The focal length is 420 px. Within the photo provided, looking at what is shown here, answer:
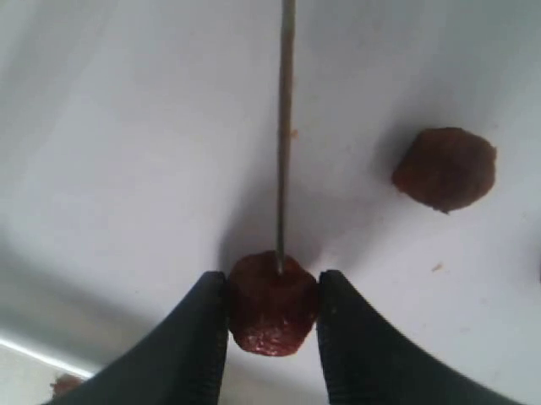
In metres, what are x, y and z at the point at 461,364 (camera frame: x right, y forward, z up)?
(0.069, 0.150, -0.064)

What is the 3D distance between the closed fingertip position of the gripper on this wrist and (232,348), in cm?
2.8

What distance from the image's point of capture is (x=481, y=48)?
0.123 metres

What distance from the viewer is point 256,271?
0.370 ft

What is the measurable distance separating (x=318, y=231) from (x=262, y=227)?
18 millimetres

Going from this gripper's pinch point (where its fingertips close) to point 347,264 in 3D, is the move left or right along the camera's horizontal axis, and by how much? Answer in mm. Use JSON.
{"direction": "right", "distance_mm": 23}

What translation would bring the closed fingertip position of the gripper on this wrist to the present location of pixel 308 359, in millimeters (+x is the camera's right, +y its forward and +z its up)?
(12, 21, -25)

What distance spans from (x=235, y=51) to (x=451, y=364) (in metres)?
0.130

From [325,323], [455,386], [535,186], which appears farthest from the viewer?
[535,186]

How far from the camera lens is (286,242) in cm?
12.9

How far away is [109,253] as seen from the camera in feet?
0.398

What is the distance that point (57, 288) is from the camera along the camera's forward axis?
0.398 ft

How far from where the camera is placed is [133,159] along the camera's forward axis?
0.380 ft

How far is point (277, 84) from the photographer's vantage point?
0.383ft

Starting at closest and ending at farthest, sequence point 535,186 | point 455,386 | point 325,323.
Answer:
point 455,386
point 325,323
point 535,186

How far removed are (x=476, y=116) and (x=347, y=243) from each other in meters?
0.055

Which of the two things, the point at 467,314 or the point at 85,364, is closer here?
the point at 85,364

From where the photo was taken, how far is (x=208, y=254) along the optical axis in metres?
0.126

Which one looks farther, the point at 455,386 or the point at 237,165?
the point at 237,165

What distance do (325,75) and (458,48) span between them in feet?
0.131

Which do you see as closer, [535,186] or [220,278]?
[220,278]

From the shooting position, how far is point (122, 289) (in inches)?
4.91

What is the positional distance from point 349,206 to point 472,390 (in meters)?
0.070

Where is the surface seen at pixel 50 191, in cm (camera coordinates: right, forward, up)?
(-6.0, 11.4, -0.1)

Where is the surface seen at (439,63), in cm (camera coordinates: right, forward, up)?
(4.9, 12.2, 3.6)

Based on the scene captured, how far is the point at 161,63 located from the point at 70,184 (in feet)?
0.136

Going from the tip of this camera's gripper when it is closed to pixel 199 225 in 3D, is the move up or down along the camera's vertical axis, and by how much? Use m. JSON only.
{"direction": "up", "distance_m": 0.022}
